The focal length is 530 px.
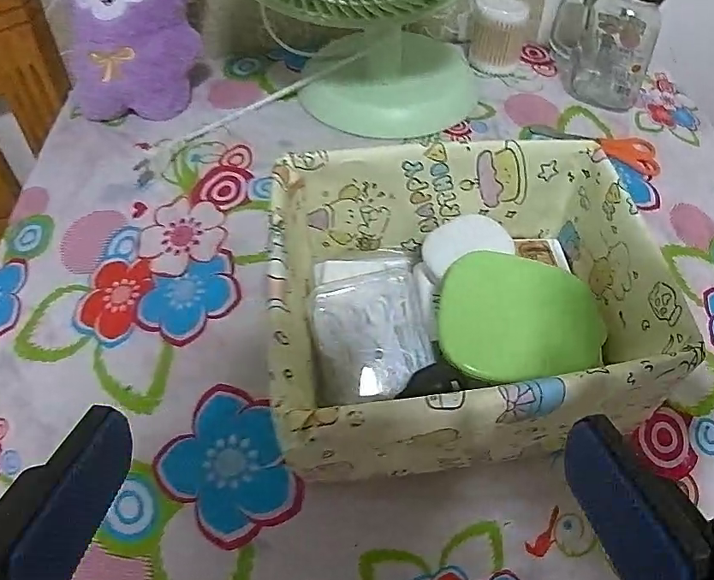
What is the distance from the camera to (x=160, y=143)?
44.2 centimetres

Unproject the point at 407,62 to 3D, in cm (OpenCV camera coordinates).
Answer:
(5.0, -21.6, 46.7)

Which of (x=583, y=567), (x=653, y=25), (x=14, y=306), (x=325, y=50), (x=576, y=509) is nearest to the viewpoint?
(x=583, y=567)

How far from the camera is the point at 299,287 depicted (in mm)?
264

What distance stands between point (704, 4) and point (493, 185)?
0.531 meters

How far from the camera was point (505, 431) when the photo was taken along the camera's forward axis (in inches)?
8.53

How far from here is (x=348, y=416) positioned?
191mm

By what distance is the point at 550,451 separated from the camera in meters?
0.279

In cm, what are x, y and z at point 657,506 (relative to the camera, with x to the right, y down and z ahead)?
(5.2, 3.8, 7.5)

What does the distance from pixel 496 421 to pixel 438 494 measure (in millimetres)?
91

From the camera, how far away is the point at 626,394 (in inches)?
8.28

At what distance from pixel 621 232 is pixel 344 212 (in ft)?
0.528

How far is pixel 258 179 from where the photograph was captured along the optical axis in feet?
1.350

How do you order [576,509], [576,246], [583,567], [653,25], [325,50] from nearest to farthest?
[583,567]
[576,509]
[576,246]
[653,25]
[325,50]

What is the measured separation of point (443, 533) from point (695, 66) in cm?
70.7

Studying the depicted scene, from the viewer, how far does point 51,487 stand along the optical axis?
0.252ft

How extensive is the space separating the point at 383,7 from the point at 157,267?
0.796ft

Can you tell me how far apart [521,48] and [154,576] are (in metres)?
0.551

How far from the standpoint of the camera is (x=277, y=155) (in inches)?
16.88

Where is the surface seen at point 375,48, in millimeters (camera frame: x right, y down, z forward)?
(17, -214, 433)

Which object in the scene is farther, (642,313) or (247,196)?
(247,196)

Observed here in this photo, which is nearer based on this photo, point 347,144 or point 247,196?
point 247,196

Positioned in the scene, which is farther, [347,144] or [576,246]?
[347,144]
